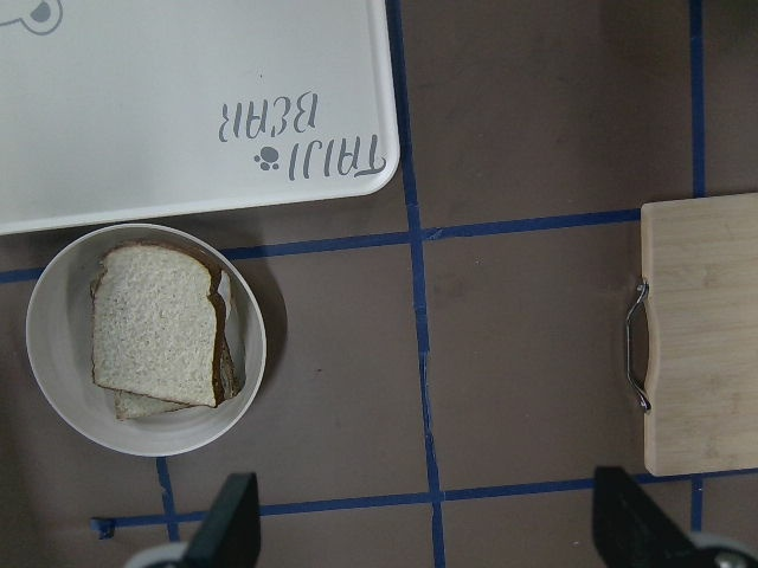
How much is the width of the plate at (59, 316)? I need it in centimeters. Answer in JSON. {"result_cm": 19.8}
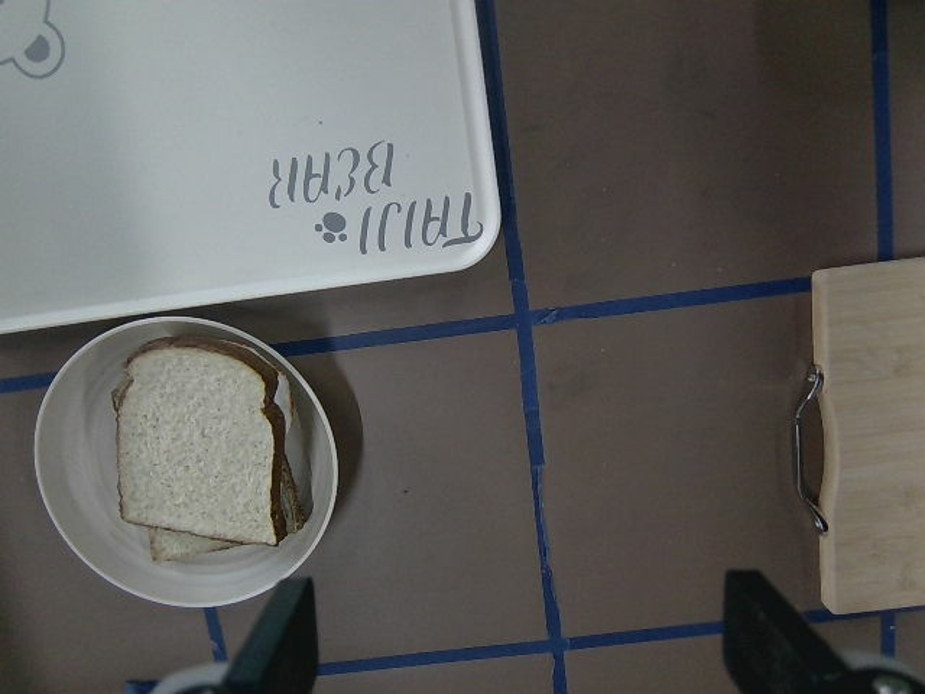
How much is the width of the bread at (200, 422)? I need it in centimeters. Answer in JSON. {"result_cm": 10.8}
